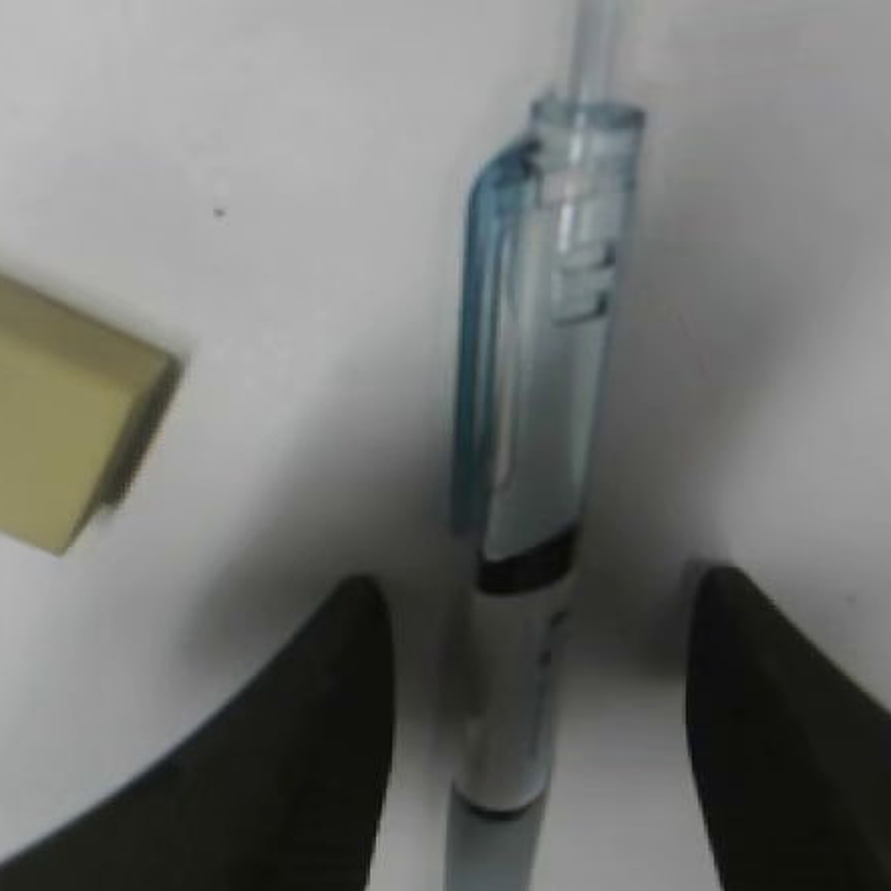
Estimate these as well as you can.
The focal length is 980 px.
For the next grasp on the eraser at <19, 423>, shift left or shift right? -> Left
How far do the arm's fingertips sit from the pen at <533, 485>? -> 3.4 cm
